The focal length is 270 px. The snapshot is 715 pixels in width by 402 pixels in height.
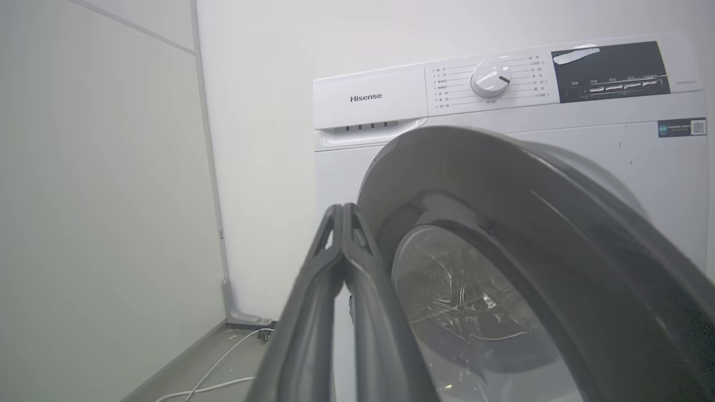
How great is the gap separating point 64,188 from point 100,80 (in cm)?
34.0

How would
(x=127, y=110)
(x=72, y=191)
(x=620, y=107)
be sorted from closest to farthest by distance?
(x=620, y=107)
(x=72, y=191)
(x=127, y=110)

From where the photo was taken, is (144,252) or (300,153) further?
(300,153)

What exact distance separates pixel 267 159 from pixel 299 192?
0.197 meters

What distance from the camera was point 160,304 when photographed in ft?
3.002

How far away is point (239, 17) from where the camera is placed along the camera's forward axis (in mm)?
1067

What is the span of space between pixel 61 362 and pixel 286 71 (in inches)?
44.14

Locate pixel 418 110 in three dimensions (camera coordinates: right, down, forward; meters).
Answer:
(0.107, -0.143, 0.466)

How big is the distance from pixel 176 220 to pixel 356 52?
2.985 feet

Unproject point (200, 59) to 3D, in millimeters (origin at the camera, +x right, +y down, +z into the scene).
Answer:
(-662, -574, 1141)

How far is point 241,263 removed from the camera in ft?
4.020

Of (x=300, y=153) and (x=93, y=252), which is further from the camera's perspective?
(x=300, y=153)

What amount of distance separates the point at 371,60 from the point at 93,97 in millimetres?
864

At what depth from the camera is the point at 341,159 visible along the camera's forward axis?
486mm

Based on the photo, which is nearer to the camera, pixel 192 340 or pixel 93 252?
pixel 93 252

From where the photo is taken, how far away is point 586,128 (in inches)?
15.86

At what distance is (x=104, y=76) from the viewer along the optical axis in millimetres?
779

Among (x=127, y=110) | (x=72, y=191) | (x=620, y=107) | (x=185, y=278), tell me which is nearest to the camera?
(x=620, y=107)

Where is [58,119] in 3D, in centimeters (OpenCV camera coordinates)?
(-77.2, -19.4, 66.6)

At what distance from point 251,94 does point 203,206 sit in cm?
51.0

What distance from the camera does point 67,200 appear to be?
2.207ft

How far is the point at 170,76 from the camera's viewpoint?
0.998m

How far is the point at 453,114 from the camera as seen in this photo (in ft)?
1.484
